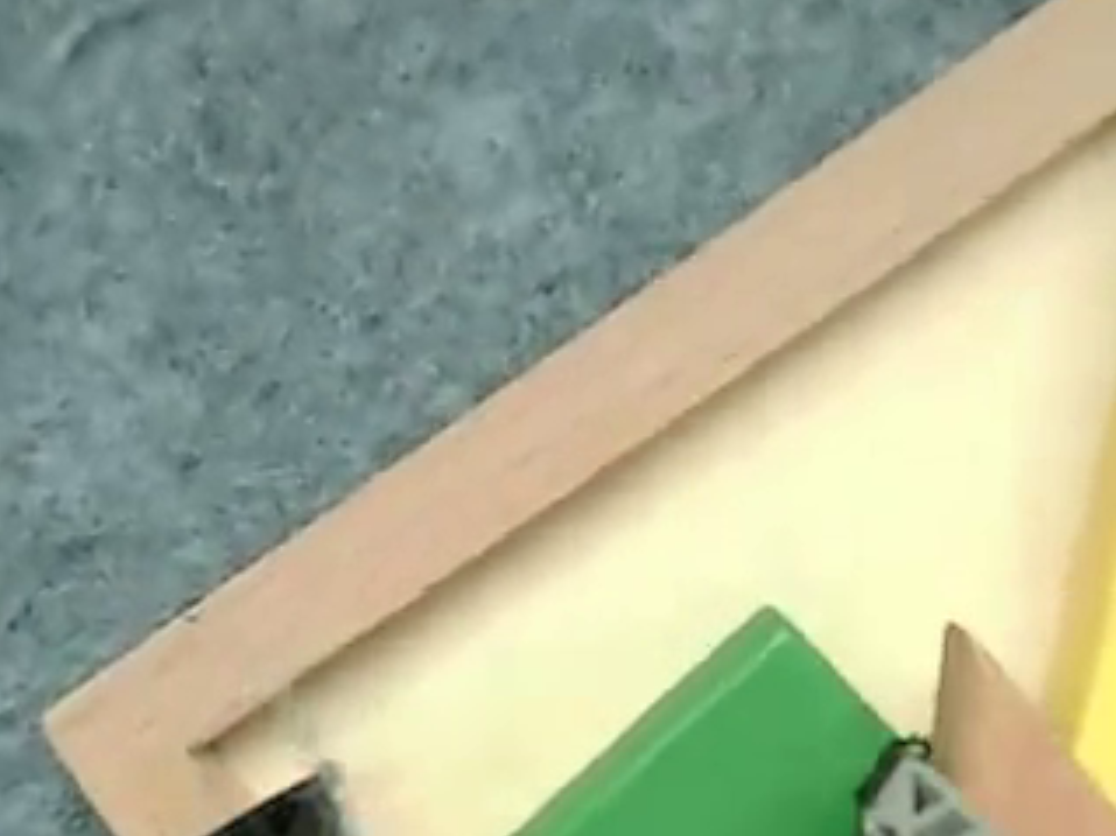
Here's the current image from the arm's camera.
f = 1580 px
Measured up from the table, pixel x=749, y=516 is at 0 centimetres.
